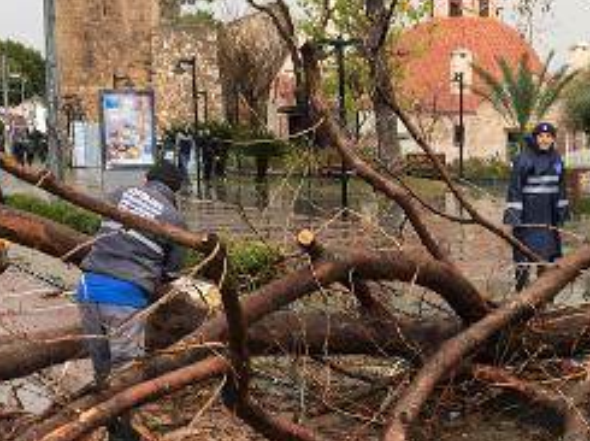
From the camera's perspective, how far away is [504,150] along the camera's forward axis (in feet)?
207

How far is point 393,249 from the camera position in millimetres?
6717

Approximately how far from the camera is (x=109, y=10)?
60.0 meters

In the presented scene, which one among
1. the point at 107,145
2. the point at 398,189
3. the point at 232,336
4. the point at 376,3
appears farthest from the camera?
the point at 107,145

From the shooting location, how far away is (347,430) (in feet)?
24.0

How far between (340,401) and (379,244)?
1026 mm

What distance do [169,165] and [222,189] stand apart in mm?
25617

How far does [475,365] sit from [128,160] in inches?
945

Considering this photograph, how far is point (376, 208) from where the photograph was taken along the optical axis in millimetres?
9051

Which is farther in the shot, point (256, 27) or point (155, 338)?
point (256, 27)

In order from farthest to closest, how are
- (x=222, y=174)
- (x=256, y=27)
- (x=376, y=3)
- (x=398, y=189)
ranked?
(x=256, y=27) → (x=222, y=174) → (x=376, y=3) → (x=398, y=189)

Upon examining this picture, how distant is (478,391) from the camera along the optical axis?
7.15m

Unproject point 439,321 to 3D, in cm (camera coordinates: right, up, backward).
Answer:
(84, -59, -741)

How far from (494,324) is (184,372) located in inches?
86.2

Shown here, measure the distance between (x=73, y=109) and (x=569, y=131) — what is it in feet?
65.0

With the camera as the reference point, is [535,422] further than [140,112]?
No

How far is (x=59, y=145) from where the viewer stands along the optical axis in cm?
2527

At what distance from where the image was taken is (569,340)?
715cm

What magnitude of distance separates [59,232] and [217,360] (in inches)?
48.5

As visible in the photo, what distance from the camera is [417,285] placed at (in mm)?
6735

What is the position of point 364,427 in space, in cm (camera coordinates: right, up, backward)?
(39, -115, -704)

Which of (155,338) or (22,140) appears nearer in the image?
(155,338)

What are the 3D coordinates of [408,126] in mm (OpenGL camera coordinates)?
(636, 524, -7175)
